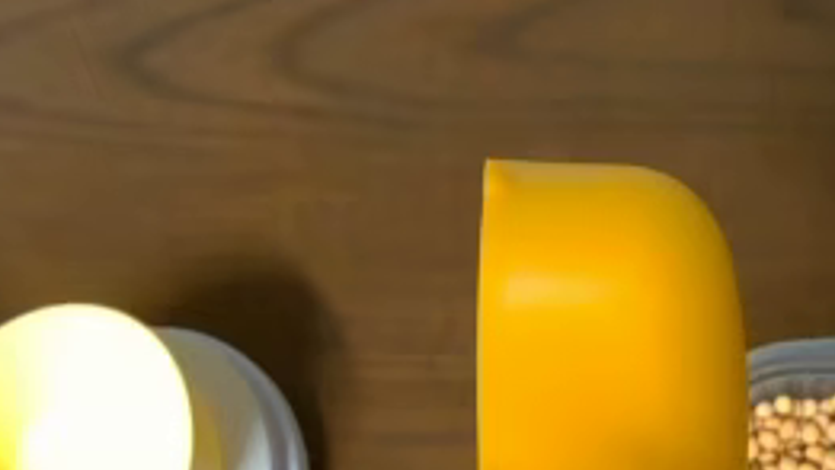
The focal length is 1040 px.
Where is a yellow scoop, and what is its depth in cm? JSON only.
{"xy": [609, 292], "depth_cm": 10.7}
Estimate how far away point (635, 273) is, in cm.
10.8
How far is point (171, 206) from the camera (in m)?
0.499
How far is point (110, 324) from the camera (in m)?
0.382
